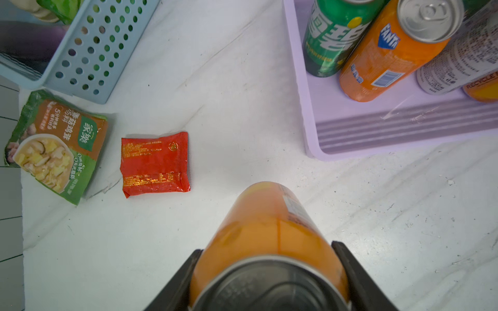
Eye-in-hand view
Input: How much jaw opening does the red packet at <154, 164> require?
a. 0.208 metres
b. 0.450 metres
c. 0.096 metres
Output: c
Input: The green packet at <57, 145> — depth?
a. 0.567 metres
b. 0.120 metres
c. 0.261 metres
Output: c
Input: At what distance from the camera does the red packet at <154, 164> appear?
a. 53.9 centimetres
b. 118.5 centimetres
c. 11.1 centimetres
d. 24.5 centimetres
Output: d
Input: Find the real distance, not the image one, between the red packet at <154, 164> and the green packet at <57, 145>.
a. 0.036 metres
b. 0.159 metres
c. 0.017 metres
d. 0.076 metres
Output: b
